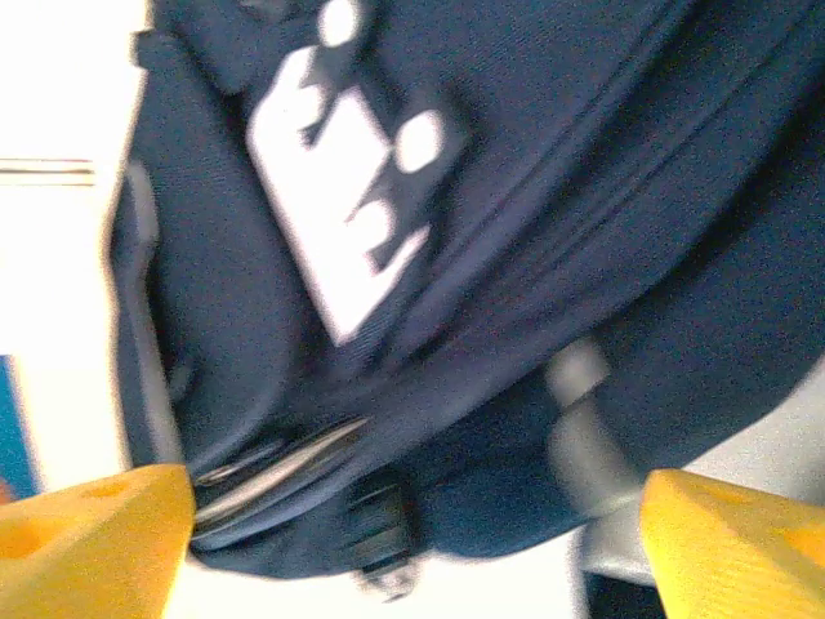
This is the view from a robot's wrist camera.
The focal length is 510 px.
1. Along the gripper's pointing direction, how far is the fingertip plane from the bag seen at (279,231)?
Roughly 0.121 m.
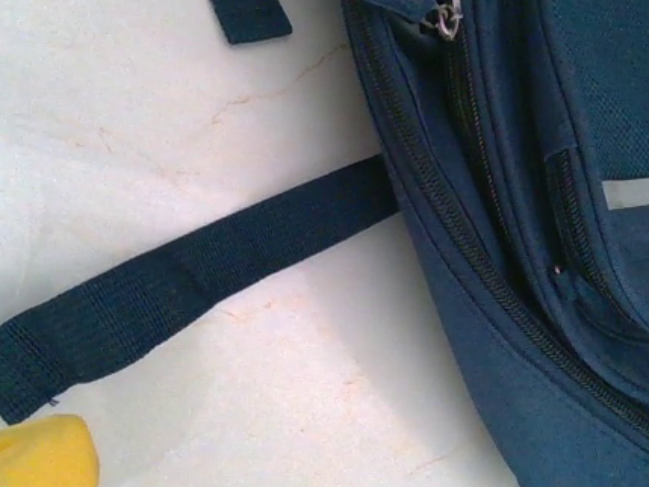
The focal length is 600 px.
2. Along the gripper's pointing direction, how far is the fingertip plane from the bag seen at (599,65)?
Roughly 0.137 m.
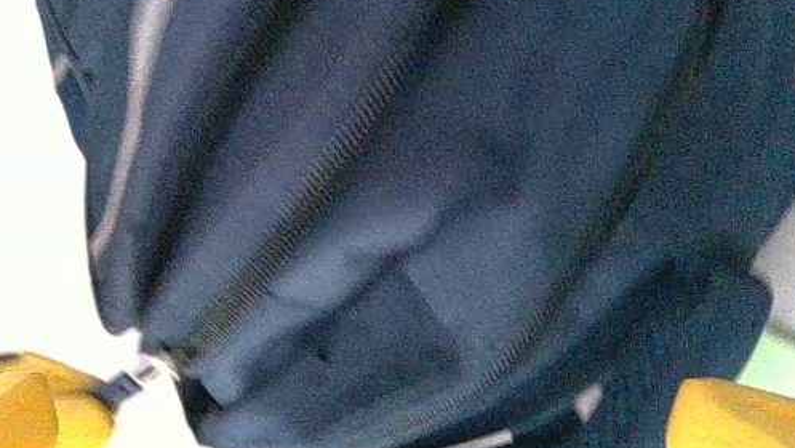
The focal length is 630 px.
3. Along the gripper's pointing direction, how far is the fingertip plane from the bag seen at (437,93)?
Roughly 0.053 m.
